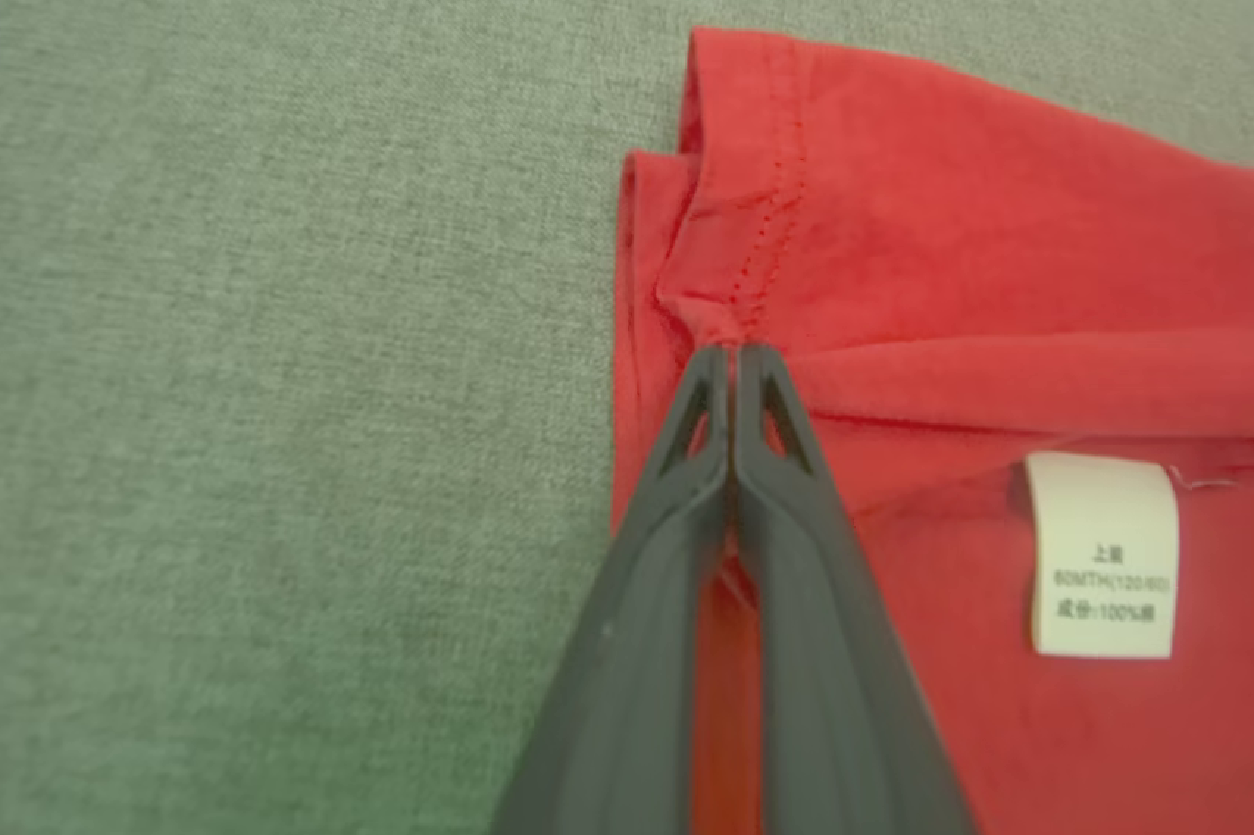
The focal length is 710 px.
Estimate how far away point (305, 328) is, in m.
0.108
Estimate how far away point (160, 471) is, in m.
0.096
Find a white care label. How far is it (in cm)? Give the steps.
Position in the image: (1104, 497)
Opposite edges: (1102, 457), (1102, 656)
Span in the image = 656 - 457 = 199 px
True span ≈ 3.4 cm
Distance from the camera = focal length · true span / span in the image = 710 · 3.4 / 199 = 12.1 cm
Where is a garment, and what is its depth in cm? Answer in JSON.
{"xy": [1032, 284], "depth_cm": 13.9}
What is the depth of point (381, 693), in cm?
9.2
